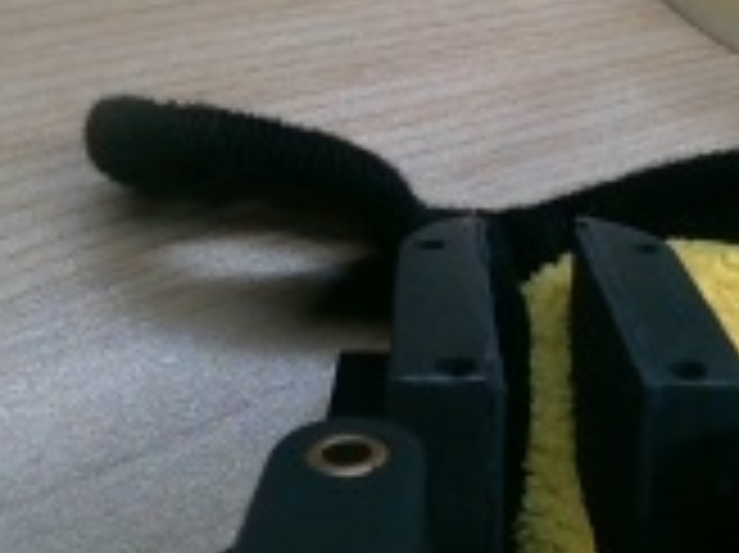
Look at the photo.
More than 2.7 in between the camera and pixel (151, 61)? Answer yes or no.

Yes

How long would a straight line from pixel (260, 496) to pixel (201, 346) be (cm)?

4.3 cm

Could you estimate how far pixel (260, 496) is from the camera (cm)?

6.6 cm

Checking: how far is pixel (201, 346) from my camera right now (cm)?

10.7 cm

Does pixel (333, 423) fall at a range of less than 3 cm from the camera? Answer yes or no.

No

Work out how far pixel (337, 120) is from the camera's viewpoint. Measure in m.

0.127 m

